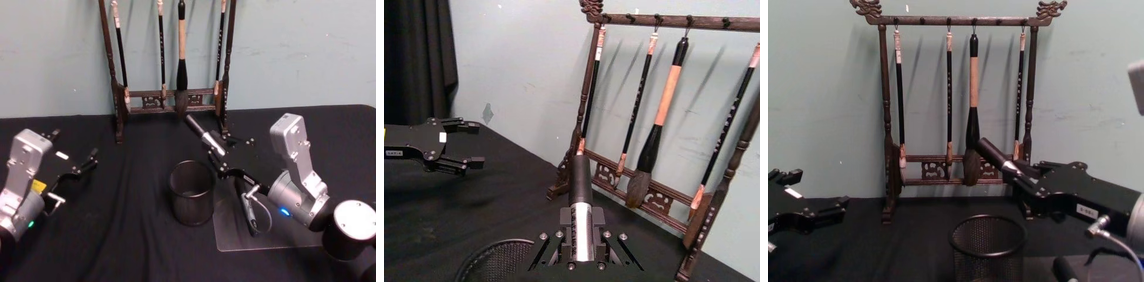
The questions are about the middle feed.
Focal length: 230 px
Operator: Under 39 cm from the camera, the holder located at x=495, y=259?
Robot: yep
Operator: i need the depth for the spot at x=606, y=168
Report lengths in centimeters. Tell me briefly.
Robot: From the lens, the spot at x=606, y=168 is about 42.3 cm away.
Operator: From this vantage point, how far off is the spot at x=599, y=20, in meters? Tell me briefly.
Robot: The camera sees the spot at x=599, y=20 at a depth of 0.370 m.
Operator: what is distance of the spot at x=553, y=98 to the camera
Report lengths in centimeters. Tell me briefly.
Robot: Along the camera's viewing axis, the spot at x=553, y=98 is 56.4 cm out.
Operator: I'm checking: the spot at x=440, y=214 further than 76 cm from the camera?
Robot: nope
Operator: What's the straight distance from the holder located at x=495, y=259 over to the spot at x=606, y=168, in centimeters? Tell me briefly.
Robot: As the crow flies, the holder located at x=495, y=259 to the spot at x=606, y=168 is 25.3 cm.
